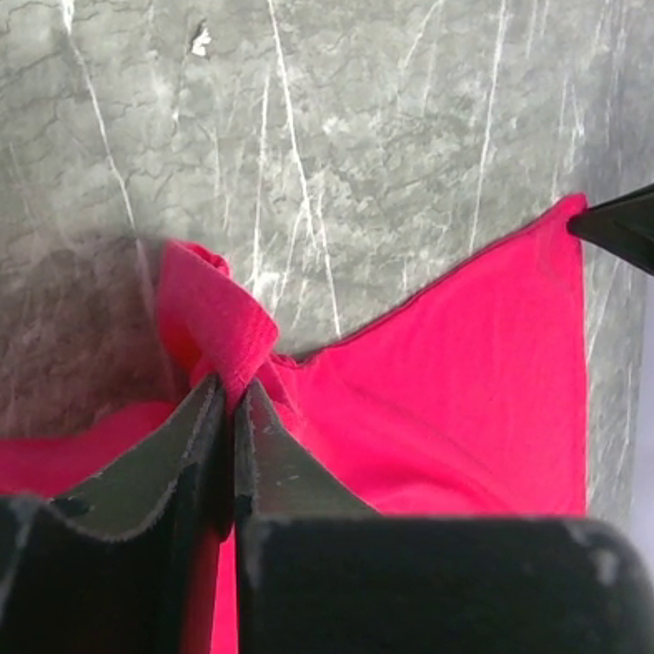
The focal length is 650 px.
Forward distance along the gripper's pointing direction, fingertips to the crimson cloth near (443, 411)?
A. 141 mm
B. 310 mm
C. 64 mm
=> A
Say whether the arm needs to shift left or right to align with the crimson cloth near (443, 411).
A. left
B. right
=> B
